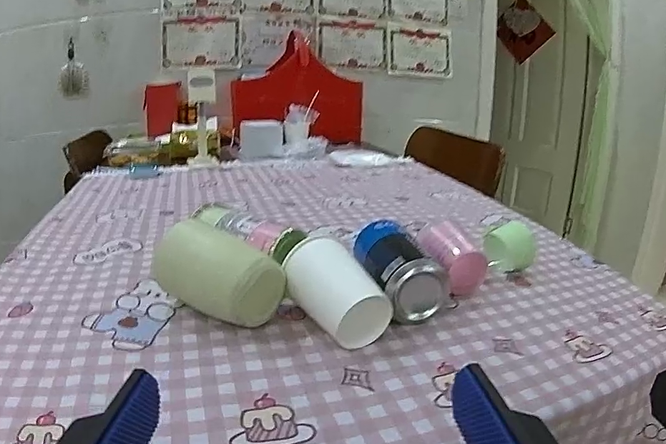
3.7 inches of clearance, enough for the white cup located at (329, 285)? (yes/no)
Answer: yes
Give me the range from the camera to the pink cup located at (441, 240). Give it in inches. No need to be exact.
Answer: I'd estimate 18 inches.
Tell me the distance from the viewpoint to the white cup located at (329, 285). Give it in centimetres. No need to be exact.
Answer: Estimated at 36 centimetres.
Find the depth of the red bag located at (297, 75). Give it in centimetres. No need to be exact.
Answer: Its depth is about 127 centimetres.
